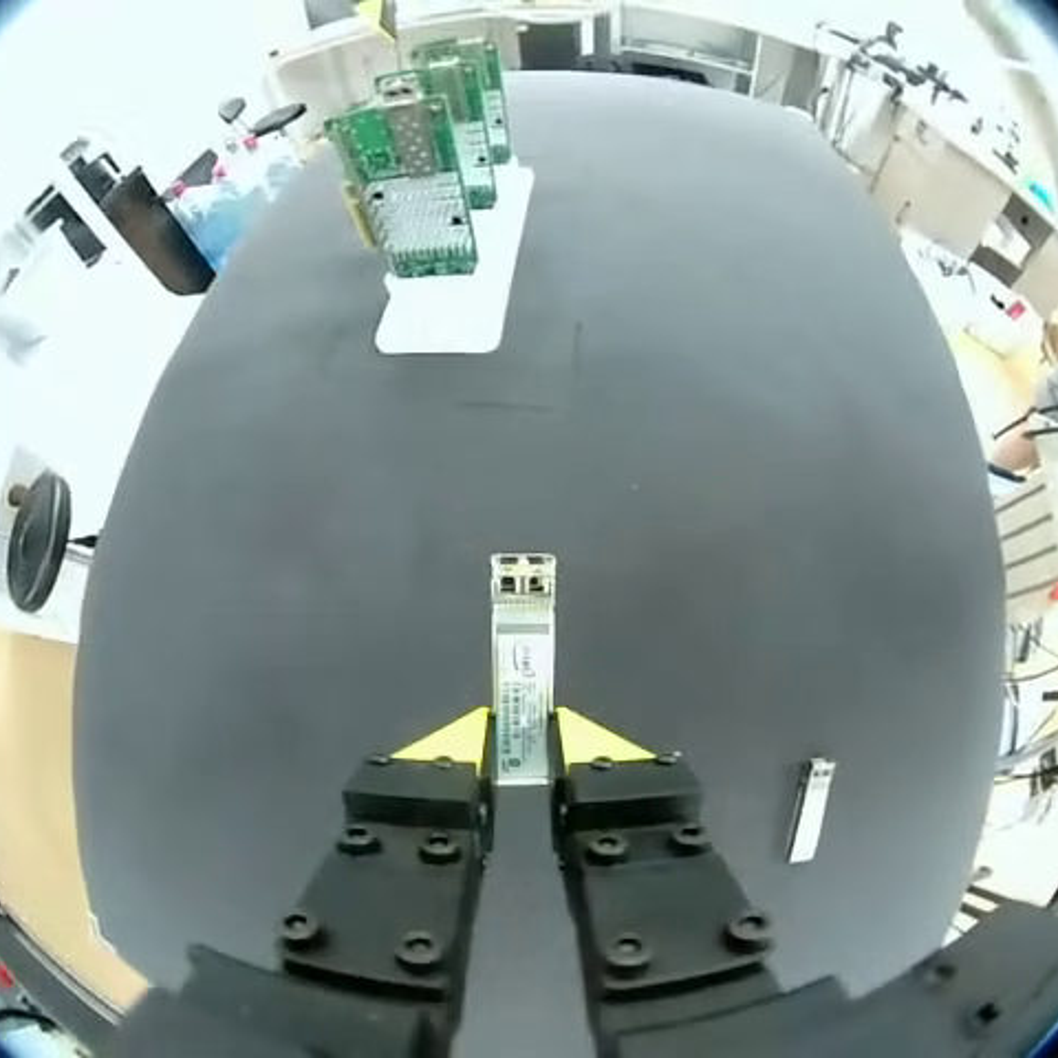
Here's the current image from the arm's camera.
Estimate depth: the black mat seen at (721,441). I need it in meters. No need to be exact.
0.24
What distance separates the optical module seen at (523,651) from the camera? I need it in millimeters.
103
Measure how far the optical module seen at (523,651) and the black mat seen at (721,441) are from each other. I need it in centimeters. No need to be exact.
19
